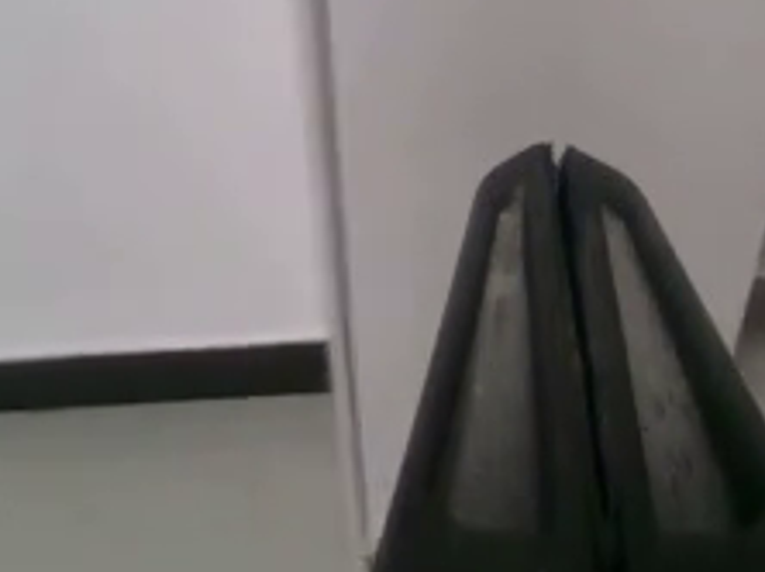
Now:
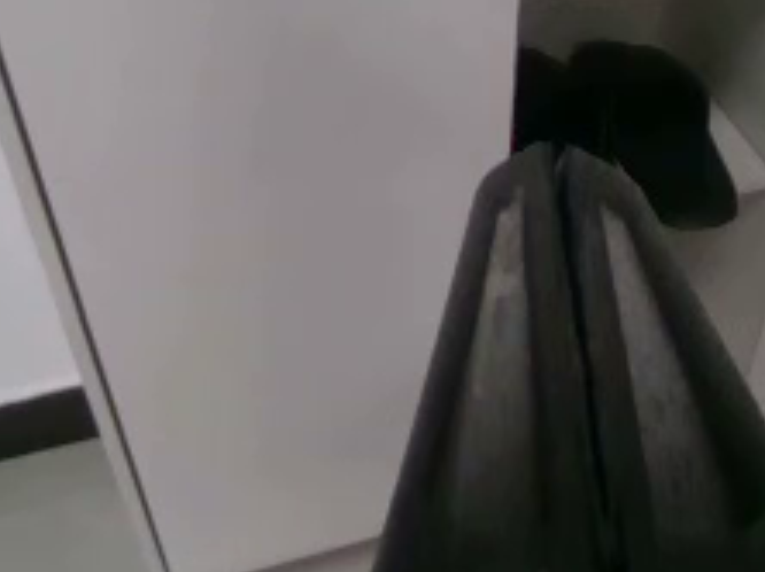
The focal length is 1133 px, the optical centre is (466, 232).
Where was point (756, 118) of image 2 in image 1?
out of view
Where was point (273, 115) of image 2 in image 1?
[560, 110]
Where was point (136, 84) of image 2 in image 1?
[440, 62]
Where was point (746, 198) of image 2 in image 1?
out of view
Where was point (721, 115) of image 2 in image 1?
out of view
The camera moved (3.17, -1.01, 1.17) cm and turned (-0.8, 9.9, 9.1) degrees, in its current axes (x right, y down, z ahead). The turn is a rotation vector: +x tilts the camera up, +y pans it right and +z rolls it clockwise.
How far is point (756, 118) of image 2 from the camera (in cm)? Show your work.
Same point in image 1: out of view, so can't triangulate
Depth by eye ≈ 83.4 cm
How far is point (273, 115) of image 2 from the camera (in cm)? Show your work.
Same point in image 1: (560, 110)
Lens distortion: small
Without the rotation = (560, 110) rotated by (0.8, -9.9, -9.1) degrees = (343, 96)
Disparity in x = 343 - 273 = 70 px
Pixels from centre = 343 - 466 = -123 px
Depth = (focal length * move right - pixels from centre * move ahead) / disparity = (1133 * 3.17 - (-123) * 1.17) / 70 = (3591.61 - (-143.91)) / 70 = 3735.52 / 70 = 53.4 cm
